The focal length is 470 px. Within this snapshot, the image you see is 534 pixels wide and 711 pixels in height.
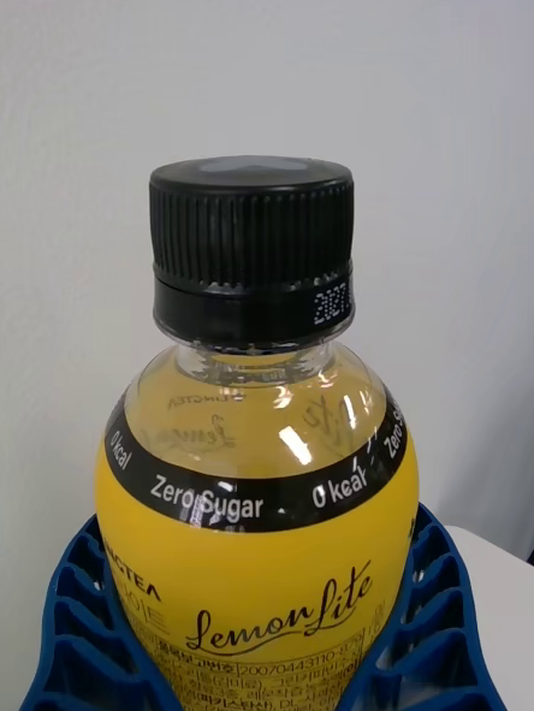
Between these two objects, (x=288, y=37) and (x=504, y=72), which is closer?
(x=288, y=37)

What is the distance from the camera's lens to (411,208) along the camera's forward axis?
1.082 feet

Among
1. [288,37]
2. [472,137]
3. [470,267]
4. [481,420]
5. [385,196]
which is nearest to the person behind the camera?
[288,37]

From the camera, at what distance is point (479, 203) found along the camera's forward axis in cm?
39.9

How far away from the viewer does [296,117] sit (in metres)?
0.231

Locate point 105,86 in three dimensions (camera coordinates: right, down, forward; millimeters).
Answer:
(-60, -99, 171)

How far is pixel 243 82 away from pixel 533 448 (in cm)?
83.8

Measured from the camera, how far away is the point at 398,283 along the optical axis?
0.350 meters

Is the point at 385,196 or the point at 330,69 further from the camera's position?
the point at 385,196

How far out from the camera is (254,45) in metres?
0.201

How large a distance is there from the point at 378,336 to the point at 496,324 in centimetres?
23.4

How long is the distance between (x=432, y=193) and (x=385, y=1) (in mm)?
131

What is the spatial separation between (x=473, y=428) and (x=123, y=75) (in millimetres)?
550

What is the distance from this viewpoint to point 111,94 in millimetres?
173

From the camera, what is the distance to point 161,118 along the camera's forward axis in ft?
0.616

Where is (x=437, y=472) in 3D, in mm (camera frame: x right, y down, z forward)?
(196, 134, 547)

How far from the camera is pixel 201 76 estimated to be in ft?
0.624
